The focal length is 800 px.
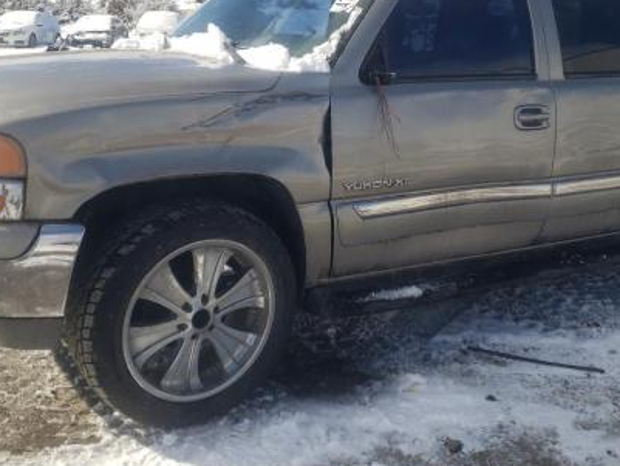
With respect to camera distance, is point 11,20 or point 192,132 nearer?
point 192,132

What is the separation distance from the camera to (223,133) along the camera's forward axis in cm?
285

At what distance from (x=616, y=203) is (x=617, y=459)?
1515mm

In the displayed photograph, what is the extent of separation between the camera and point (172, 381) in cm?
302

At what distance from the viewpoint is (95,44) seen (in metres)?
22.4

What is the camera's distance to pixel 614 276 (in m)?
4.81

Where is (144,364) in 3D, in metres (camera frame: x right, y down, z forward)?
(-0.60, 0.47, 2.95)

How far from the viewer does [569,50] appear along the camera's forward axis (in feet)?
12.0

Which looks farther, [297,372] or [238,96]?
[297,372]

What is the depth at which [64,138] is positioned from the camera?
2.60 meters

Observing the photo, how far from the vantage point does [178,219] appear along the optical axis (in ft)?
9.30

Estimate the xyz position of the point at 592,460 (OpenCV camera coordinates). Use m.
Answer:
(1.01, 0.81, 2.85)

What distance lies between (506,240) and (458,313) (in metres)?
0.63

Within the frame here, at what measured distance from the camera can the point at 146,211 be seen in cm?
286

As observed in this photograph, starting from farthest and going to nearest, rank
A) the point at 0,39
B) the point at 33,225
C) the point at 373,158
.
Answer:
1. the point at 0,39
2. the point at 373,158
3. the point at 33,225

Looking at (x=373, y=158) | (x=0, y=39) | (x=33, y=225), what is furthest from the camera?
(x=0, y=39)

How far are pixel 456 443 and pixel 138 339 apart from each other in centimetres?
121

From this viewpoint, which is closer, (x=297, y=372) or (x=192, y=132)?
(x=192, y=132)

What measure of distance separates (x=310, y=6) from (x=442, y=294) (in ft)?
4.54

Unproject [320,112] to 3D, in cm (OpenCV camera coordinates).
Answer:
(4, -46, 301)

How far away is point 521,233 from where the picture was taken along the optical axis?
368 centimetres

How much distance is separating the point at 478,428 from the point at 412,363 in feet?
1.93

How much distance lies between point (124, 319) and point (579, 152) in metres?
2.21
